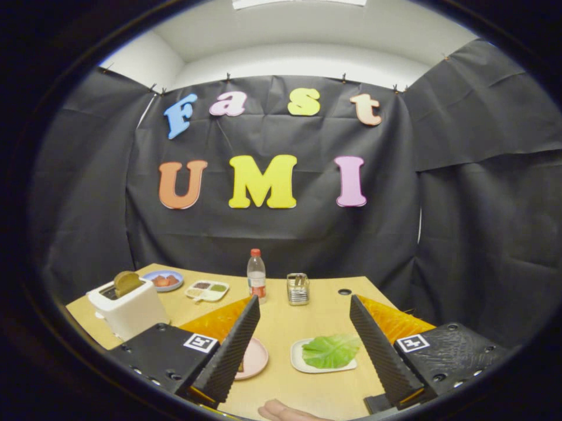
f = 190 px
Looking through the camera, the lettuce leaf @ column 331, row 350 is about 312 millimeters away.
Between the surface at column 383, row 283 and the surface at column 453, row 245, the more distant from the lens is the surface at column 383, row 283.
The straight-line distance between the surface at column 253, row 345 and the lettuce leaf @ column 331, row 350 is 185 millimeters.
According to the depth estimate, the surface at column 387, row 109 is 899 millimeters from the camera.
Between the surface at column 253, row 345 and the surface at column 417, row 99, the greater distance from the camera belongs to the surface at column 417, row 99.
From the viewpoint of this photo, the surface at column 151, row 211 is 951 millimeters away.
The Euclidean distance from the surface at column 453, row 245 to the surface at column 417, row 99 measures 1025 millimeters.
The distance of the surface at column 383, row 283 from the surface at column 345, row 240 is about 402 millimeters.
